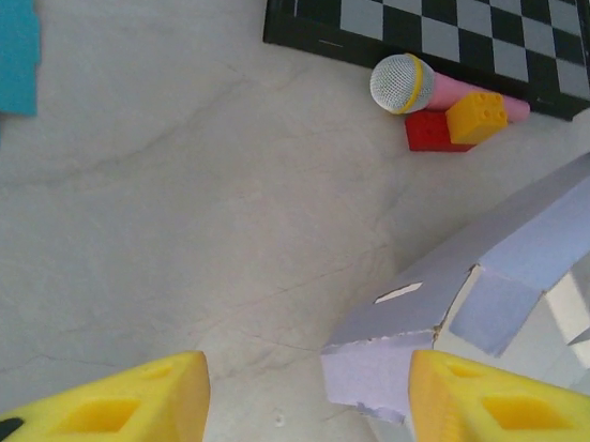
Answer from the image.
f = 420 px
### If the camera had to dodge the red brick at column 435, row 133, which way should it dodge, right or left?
Left.

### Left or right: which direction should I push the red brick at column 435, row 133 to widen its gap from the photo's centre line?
Right.

